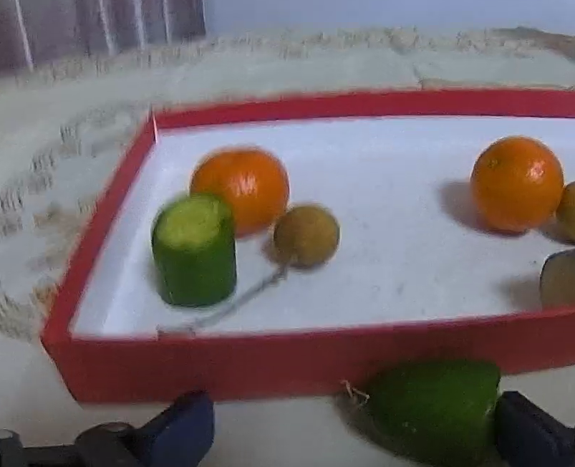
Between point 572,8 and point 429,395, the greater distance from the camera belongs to point 572,8.
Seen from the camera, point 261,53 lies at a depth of 527 millimetres.
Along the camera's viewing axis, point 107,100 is 450 millimetres out.
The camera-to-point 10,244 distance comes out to 263 millimetres.
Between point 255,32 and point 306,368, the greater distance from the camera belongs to point 255,32.
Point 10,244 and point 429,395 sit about 233 millimetres from each other.
